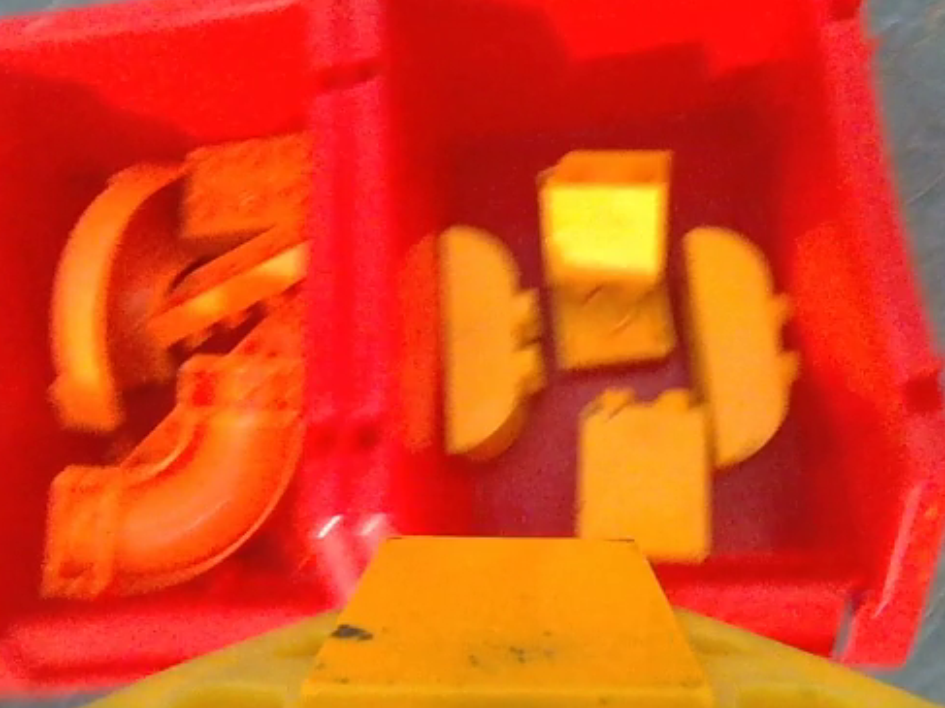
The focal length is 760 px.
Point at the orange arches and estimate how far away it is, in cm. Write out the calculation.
Position in the image: (175, 429)
Endpoints: (152, 431), (247, 537)
Size in pixels = √((247 - 152)² + (537 - 431)²) = 142 px
Real size ≈ 4.1 cm
Distance from the camera = focal length · real size / size in pixels = 760 · 4.1 / 142 = 21.9 cm
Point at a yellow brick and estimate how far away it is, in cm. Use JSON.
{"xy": [503, 648], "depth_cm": 6.7}
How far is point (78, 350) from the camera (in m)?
0.21
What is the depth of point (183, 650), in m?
0.19
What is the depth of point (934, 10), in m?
0.25
